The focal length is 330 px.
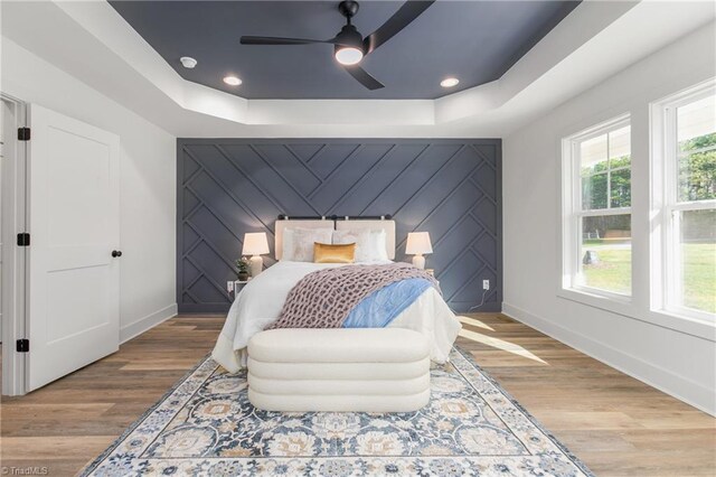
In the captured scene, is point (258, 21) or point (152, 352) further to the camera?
point (152, 352)

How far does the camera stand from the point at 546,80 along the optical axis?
2.85 metres

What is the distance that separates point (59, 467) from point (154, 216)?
2.98 metres

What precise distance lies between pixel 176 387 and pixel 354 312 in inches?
53.8

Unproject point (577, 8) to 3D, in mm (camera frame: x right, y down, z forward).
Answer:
(1530, -1600, 2314)

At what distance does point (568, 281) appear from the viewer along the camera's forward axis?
344cm

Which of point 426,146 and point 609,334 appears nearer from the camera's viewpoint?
point 609,334

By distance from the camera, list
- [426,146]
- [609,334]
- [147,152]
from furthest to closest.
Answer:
[426,146] > [147,152] > [609,334]

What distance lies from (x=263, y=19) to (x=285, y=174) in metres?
2.23

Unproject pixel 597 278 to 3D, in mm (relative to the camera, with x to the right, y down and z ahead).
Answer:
(2301, 381, 3189)

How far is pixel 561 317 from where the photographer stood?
135 inches

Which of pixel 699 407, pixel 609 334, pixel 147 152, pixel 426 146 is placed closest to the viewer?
pixel 699 407

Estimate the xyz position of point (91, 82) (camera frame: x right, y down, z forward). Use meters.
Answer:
(-2.30, -1.34, 2.86)

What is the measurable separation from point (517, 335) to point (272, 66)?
3715mm

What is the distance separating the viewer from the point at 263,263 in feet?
14.9

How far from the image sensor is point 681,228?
93.3 inches

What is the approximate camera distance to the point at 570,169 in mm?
3451

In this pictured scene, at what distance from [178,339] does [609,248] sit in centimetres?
429

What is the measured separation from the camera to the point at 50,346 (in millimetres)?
2457

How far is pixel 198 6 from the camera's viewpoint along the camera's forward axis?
2312 mm

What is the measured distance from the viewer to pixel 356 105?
4012 millimetres

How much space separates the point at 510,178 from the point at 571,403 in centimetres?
300

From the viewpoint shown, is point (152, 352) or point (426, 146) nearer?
point (152, 352)
